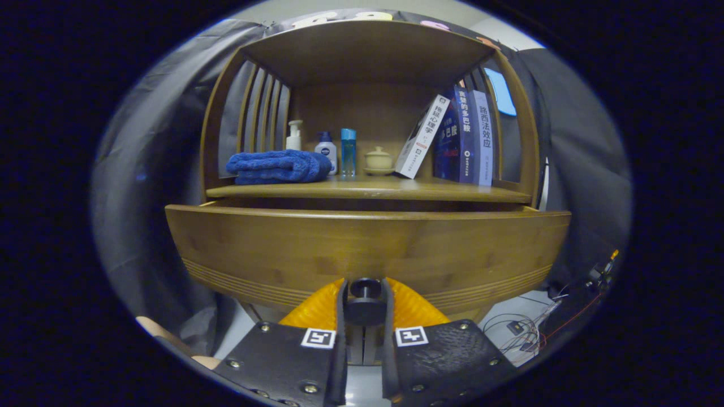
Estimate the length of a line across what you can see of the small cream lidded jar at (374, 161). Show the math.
Actual span ~ 7.0 cm
Edge pixels: (364, 161), (393, 161)
Apparent span = 393 - 364 = 29 px
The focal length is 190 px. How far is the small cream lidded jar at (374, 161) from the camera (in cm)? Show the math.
Distance = focal length * actual span / apparent span = 190 * 7.0 / 29 = 45.9 cm
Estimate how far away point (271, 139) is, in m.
0.413
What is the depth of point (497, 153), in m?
0.290
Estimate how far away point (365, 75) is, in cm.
40.7
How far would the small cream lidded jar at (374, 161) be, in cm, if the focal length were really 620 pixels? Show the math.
Distance = focal length * actual span / apparent span = 620 * 7.0 / 29 = 149.7 cm
